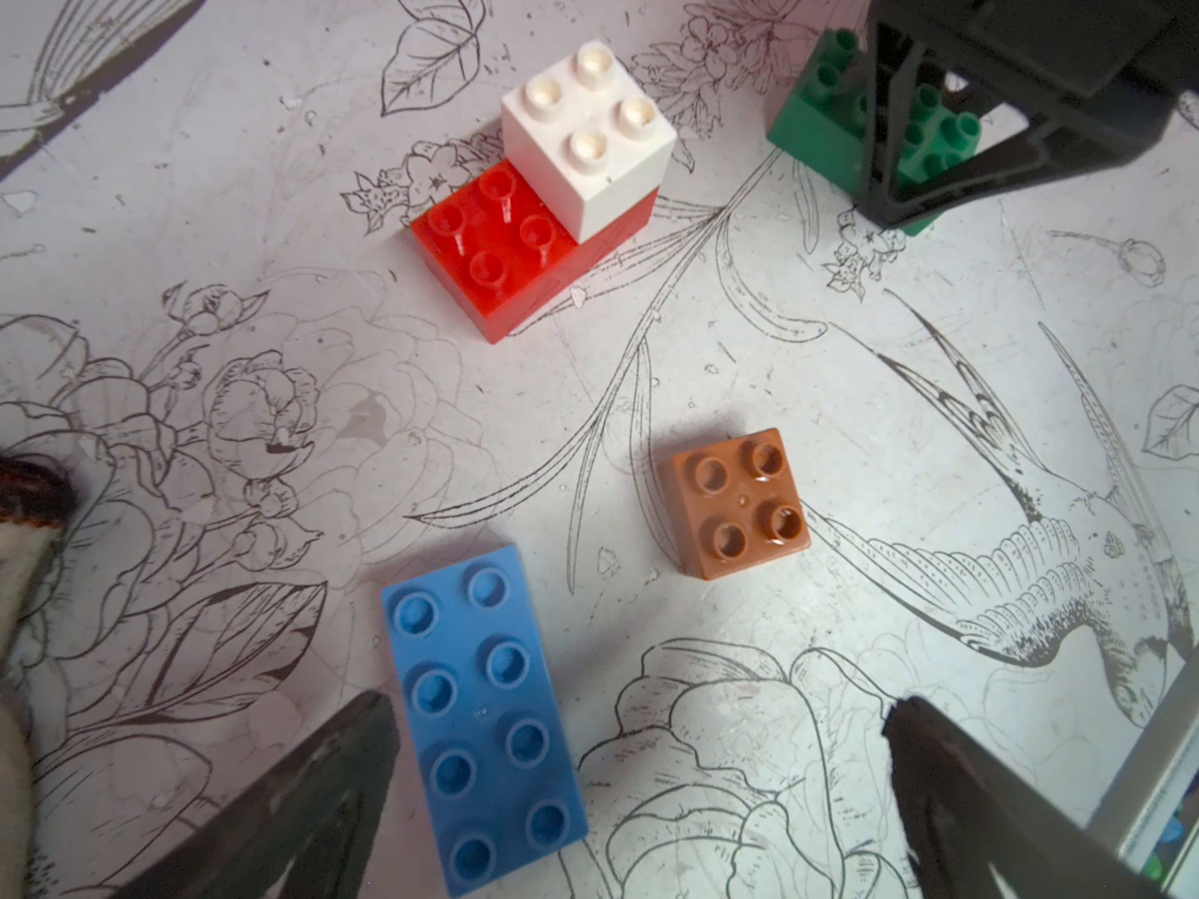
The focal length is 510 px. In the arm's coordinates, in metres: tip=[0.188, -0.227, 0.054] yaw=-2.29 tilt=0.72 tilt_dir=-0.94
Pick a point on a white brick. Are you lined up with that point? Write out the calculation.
White brick: pixel (600, 117)
Going straight down, the gripper lands at: (612, 671)
Error right in the image ≈ -0.011 m
Error up in the image ≈ 0.129 m
Image right, in the arm's axes = (cos(yaw), sin(yaw)) = (cos(-2.29), sin(-2.29)) = (-0.659, -0.752)
Image up, in the arm's axes = (-sin(yaw), cos(yaw)) = (0.752, -0.659)
Move = error right · image right + error up · image up = -0.011 · (-0.659, -0.752) + 0.129 · (0.752, -0.659) = (0.104, -0.077) m
New position = tip + move = (0.188, -0.227) + (0.104, -0.077) = (0.292, -0.304) m
Length of the move = √(0.104² + (-0.077)²) = 0.129 m
Lined up (within 0.02 m)? 0.129 ≥ 0.02, so no
